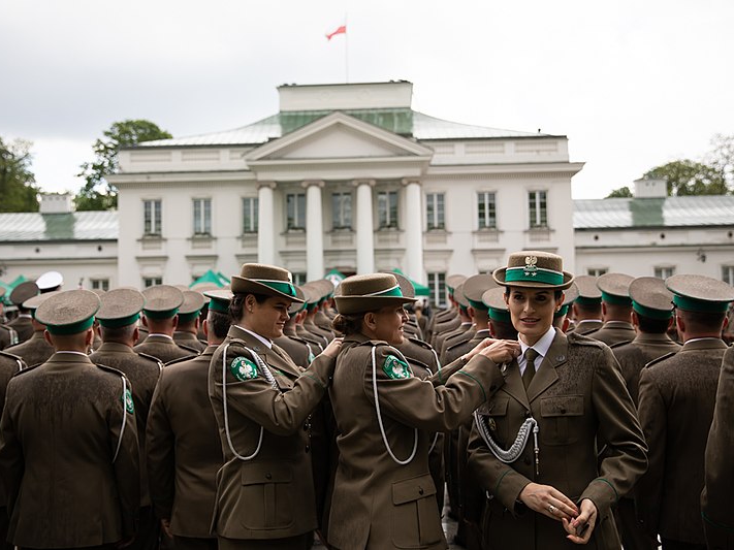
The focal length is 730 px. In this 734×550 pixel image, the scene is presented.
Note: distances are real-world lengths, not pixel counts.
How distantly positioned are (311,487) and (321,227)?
33712 mm

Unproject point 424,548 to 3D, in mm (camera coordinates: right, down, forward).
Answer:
(291, 1377, 3687)

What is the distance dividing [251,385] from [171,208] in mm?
37601

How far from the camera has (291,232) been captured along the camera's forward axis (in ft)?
129

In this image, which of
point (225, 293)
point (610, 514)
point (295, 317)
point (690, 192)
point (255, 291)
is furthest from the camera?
point (690, 192)

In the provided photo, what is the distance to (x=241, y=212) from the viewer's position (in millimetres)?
39946

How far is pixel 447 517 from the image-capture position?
849 centimetres

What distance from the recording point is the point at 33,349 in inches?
277

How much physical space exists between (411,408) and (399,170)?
34.7m

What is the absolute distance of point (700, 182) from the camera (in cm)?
6153

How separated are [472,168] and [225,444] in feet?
119

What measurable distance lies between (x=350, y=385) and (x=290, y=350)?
3.63m

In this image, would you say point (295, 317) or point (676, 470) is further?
point (295, 317)

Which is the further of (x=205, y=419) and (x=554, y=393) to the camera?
(x=205, y=419)

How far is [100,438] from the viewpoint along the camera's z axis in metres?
4.65

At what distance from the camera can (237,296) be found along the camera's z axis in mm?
4452

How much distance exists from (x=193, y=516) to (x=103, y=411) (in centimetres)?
88

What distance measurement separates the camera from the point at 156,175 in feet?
129

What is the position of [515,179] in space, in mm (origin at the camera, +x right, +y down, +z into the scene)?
(8004, -5173, 39554)

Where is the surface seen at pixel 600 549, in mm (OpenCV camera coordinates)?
(1129, 1329, 3562)

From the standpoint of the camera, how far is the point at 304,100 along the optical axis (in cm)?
4431

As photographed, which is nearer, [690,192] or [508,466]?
[508,466]

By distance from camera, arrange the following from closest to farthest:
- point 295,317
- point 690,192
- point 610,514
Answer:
point 610,514 < point 295,317 < point 690,192
